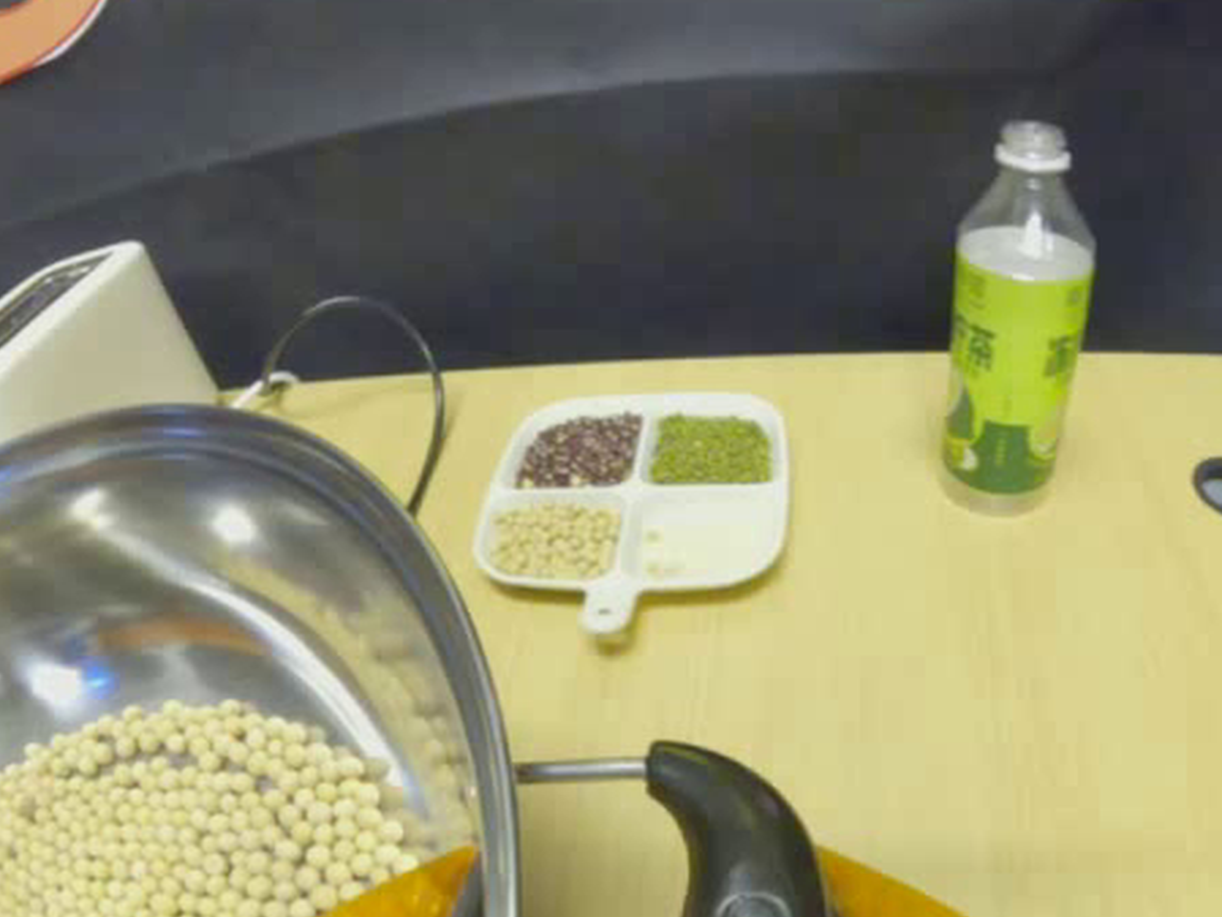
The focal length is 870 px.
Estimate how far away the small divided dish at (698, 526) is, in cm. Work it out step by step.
Real size ≈ 16.8 cm
Edges: (477, 514), (785, 514)
Apparent size = 785 - 477 = 308 px
Distance from the camera = focal length × real size / apparent size = 870 × 16.8 / 308 = 47.5 cm
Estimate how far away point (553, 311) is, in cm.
69.8
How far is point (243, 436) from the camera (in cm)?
20.9
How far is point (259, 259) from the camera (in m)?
0.67
